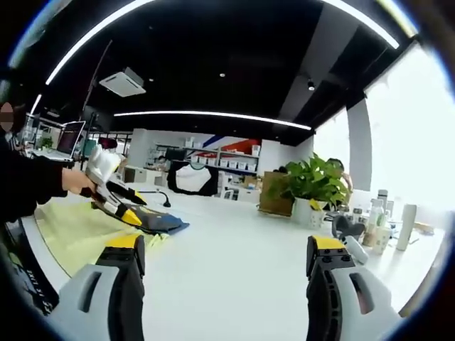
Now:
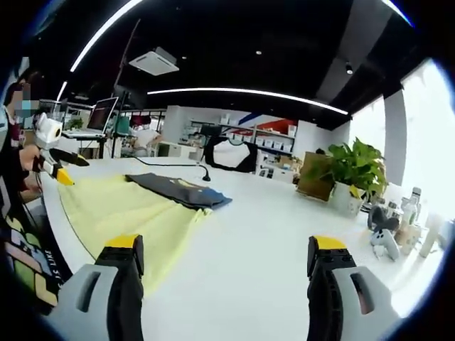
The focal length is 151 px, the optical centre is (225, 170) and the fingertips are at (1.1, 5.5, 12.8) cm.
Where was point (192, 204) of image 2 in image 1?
[150, 229]
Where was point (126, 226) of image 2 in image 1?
[93, 249]
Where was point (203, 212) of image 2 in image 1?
[160, 237]
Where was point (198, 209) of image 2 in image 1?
[155, 234]
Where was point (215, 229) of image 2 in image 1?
[172, 252]
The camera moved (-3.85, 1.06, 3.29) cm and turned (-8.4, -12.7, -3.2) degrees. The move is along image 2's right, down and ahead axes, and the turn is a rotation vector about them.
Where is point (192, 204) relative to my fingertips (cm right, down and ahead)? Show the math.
Match in image 1: (150, 229)
Lens distortion: too large to triangulate
Depth ≈ 35.4 cm
Right of the camera ≈ -8.2 cm
Down from the camera ≈ 8.4 cm
Offset = (right, down, depth) - fingertips = (-8.2, 8.4, 35.4) - (1.1, 5.5, 12.8) = (-9.3, 2.9, 22.6) cm
Between the fingers? no
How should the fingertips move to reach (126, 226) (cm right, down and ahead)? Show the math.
Match in image 1: (93, 249)
Lens distortion: too large to triangulate
Depth ≈ 20.1 cm
Right of the camera ≈ -16.9 cm
Down from the camera ≈ 9.6 cm
Offset = (right, down, depth) - fingertips = (-16.9, 9.6, 20.1) - (1.1, 5.5, 12.8) = (-18.0, 4.1, 7.3) cm
Between the fingers? no
